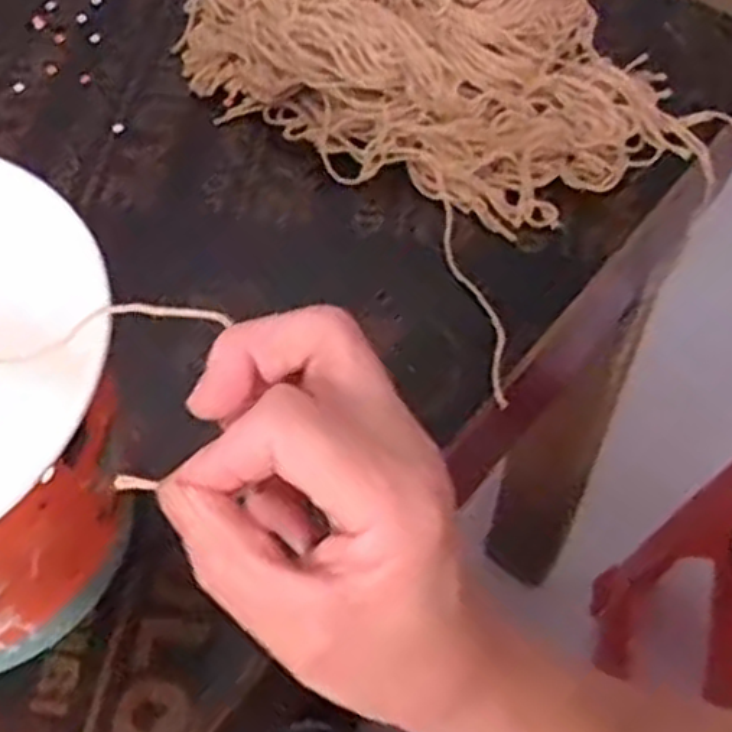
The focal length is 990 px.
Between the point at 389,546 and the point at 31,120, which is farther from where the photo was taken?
the point at 31,120

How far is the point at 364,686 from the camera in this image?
282 millimetres

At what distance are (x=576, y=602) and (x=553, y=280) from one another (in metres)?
1.046

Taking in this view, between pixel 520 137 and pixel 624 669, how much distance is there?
0.773 metres

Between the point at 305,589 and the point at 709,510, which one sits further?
the point at 709,510

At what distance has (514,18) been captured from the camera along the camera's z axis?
0.512 metres

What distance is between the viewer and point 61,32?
0.581 m

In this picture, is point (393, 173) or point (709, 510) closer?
point (393, 173)

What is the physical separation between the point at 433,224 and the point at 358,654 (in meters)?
0.272

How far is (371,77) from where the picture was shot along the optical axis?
0.500 m

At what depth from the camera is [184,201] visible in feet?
1.677

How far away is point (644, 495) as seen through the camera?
1531 millimetres

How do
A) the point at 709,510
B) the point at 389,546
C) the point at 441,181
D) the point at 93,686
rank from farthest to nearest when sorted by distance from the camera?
the point at 709,510 > the point at 441,181 > the point at 93,686 > the point at 389,546

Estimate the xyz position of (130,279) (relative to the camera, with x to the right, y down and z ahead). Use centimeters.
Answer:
(-12.2, -4.6, 50.6)

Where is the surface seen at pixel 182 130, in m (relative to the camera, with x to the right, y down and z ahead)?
(-0.102, -0.131, 0.535)

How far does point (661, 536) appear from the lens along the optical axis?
40.64 inches

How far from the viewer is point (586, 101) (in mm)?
495

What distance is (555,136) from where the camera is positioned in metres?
0.501

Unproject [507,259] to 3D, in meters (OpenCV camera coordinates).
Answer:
(0.072, -0.056, 0.502)

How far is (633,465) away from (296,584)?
4.314 feet

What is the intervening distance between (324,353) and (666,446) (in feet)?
4.191

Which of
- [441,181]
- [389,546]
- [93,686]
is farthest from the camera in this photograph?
[441,181]

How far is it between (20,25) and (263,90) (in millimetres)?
171
